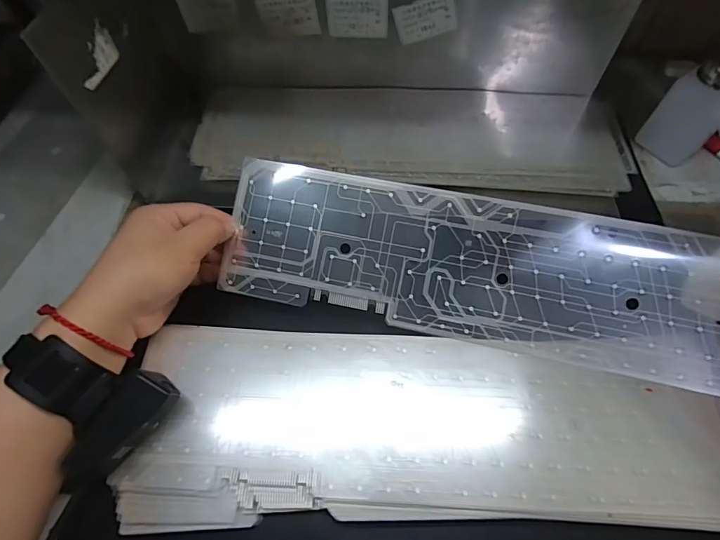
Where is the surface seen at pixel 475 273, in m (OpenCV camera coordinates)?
(0.090, 0.003, 0.319)

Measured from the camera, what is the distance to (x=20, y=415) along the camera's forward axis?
9.95 inches

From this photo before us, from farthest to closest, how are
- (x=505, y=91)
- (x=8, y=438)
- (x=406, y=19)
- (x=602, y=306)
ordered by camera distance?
(x=505, y=91), (x=406, y=19), (x=602, y=306), (x=8, y=438)

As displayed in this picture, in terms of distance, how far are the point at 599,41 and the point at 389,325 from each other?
36.5 cm

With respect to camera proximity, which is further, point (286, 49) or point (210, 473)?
point (286, 49)

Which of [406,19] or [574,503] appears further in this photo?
[406,19]

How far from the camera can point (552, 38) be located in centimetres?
41.6

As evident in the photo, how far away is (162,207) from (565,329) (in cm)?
32.6

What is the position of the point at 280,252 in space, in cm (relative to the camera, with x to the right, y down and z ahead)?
(-6.5, -1.4, 33.7)

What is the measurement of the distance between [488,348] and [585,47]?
340 mm

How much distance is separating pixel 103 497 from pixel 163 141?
0.355 meters

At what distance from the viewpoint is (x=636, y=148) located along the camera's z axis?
45.1 cm

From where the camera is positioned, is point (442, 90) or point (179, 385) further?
point (442, 90)

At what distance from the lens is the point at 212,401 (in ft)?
0.982

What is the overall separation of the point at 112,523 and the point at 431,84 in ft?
1.625

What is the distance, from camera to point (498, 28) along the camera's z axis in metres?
0.414

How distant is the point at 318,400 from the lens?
298 mm

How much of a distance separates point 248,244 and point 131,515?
0.202 metres

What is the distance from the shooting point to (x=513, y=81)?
46.3 cm

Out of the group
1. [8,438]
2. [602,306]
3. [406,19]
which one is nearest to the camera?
[8,438]

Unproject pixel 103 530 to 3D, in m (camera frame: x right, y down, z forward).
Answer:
(-0.167, 0.169, 0.272)

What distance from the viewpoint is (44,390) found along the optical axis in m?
0.251

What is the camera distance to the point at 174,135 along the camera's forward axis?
0.480m
